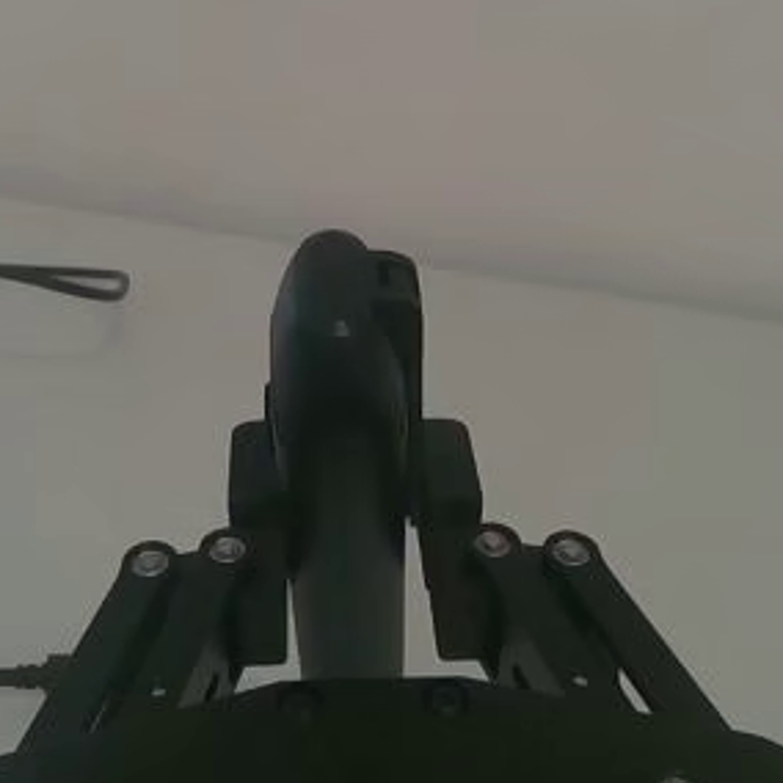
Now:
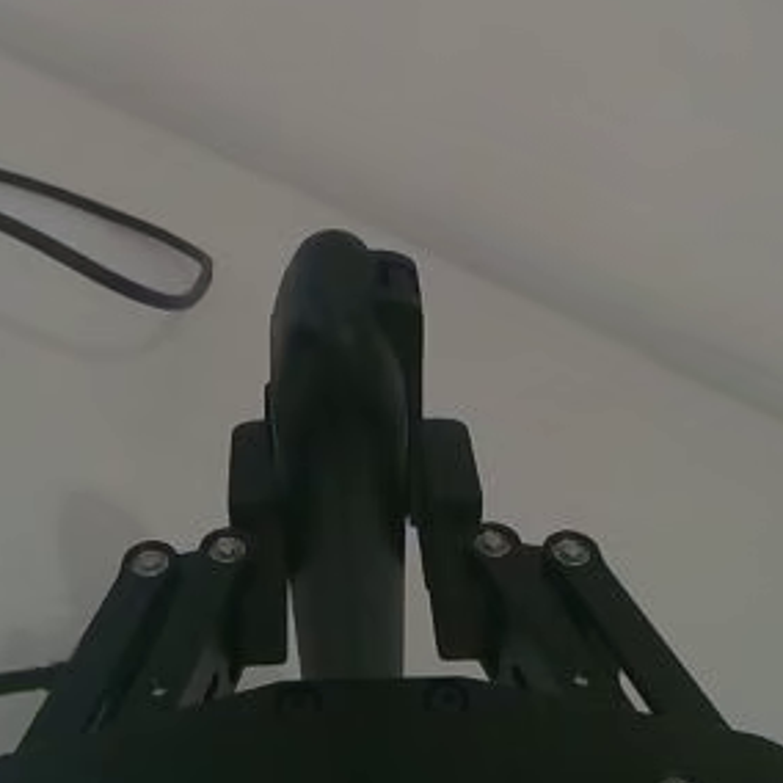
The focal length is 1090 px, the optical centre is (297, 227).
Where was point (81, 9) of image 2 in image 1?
out of view
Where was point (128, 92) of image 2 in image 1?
[34, 187]
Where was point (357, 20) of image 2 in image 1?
[190, 80]
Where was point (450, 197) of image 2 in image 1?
[300, 197]
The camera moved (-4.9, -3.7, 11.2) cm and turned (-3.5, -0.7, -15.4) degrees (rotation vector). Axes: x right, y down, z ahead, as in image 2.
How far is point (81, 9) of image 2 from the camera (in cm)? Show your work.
In image 1: out of view, so can't triangulate
Depth by eye ≈ 55.0 cm
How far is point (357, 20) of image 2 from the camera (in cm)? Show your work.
In image 1: (190, 80)
Lens distortion: small
Without the rotation = (190, 80) rotated by (3.5, 0.7, 15.4) degrees = (254, -9)
Disparity in x = 254 − 357 = -103 px
Pixels from centre = 254 − 297 = -43 px
Depth = (focal length × move right − pixels from centre × move ahead) ÷ disparity = (1090 × (-4.9) − (-43) × 11.2) ÷ (-103) = (-5341 − (-481.6)) ÷ (-103) = -4859.4 ÷ (-103) = 47.2 cm
